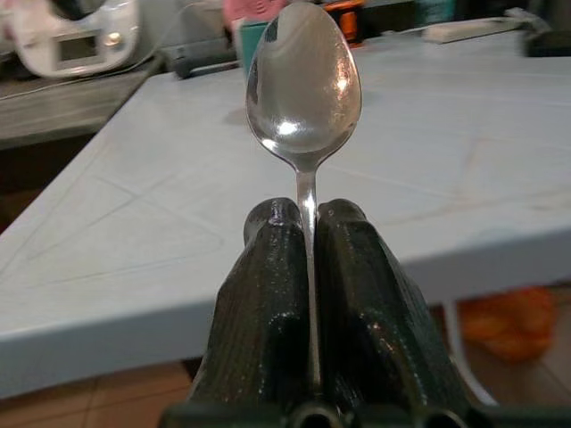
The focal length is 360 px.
1. Camera distance of the spoon? (Use "null" if it's out of view.)
11.8 cm
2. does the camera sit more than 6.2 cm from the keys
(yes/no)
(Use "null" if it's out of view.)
null
3. In this picture, how far from the camera is the surface at (86,312)?
17.7 cm
4. Depth-wise, which is further back, the surface at (343,182) or the surface at (490,376)?
The surface at (490,376)
